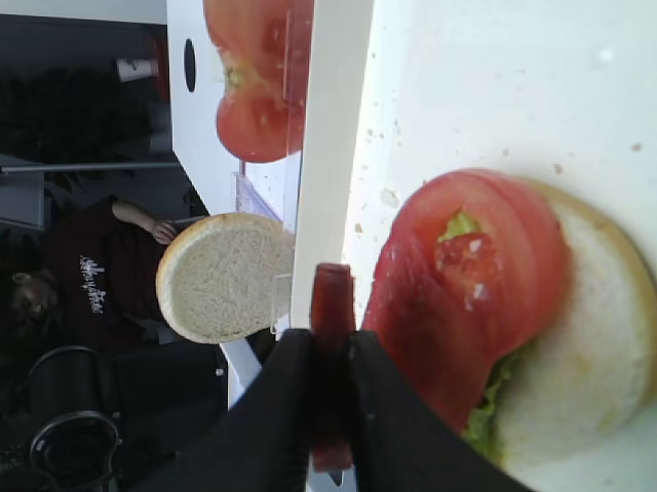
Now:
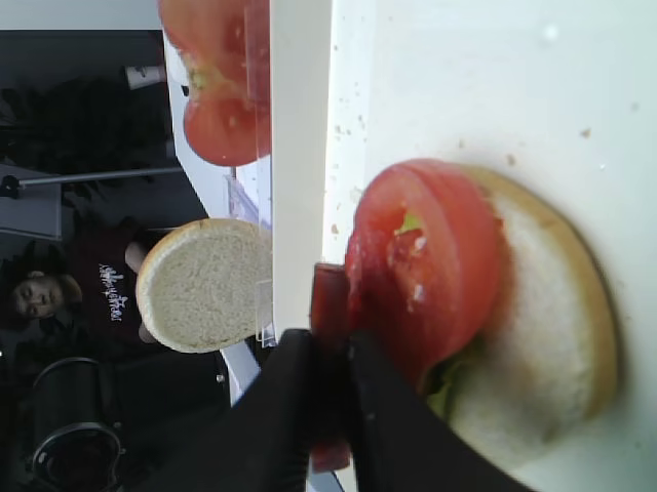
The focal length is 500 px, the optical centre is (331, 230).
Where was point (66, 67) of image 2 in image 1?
[51, 54]
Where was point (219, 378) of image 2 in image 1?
[218, 372]
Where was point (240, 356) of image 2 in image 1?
[240, 352]
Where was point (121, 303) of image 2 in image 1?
[100, 298]
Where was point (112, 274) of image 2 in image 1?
[93, 266]
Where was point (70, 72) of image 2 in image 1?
[55, 60]
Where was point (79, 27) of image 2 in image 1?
[73, 15]
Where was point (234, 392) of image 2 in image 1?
[233, 385]
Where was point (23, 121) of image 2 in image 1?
[4, 107]
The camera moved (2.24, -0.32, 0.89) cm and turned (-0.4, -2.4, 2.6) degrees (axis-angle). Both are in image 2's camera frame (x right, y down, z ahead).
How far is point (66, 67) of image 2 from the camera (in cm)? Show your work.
Same point in image 1: (51, 54)
Lens distortion: small
With the camera's turn undone = (51, 54) rotated by (0.4, 2.4, -2.6) degrees = (70, 66)
Parallax in x = 70 − 66 = 4 px, too small to triangulate
Estimated depth ≈ 303.7 cm
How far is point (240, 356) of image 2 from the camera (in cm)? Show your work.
Same point in image 1: (240, 352)
Lens distortion: small
With the camera's turn undone = (240, 352) rotated by (0.4, 2.4, -2.6) degrees = (267, 351)
Parallax in x = 267 − 240 = 27 px
Pixels from centre = 267 − 331 = -64 px
Depth = (focal length × move right − pixels from centre × move ahead) / parallax = (500 × 2.24 − (-64) × 0.89) / 27 = (1120 − (-56.96)) / 27 = 1176.96 / 27 = 43.6 cm
